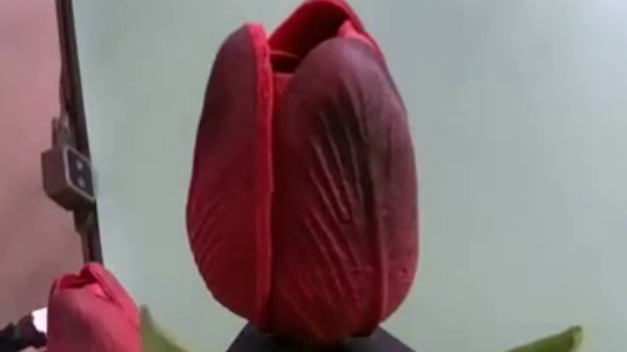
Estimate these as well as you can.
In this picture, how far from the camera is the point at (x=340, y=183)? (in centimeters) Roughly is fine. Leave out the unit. 8
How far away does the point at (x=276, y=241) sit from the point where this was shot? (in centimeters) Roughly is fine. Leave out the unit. 8
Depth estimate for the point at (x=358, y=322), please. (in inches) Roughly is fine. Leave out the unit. 3
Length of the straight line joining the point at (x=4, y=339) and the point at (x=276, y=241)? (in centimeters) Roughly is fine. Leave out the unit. 145
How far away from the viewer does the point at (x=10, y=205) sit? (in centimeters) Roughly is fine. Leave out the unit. 150
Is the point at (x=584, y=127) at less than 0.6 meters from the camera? yep
